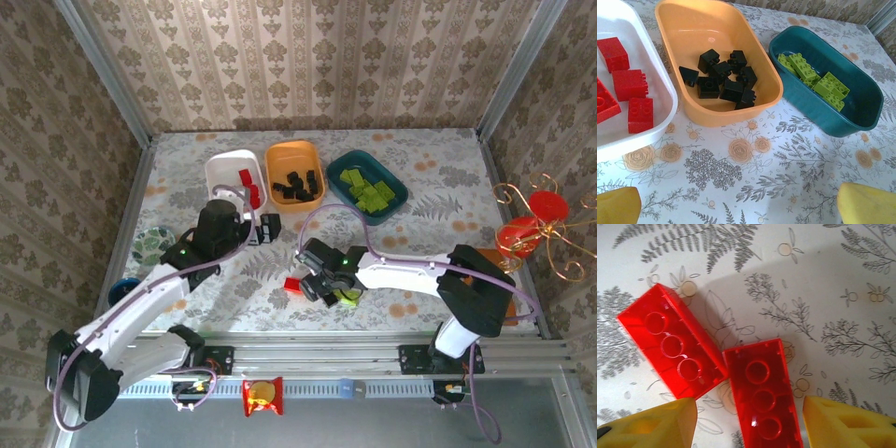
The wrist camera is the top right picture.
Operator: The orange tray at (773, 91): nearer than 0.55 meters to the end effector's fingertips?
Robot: Yes.
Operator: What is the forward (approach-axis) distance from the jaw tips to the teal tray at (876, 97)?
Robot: About 0.319 meters.
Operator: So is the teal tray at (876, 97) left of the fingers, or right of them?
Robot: Right.
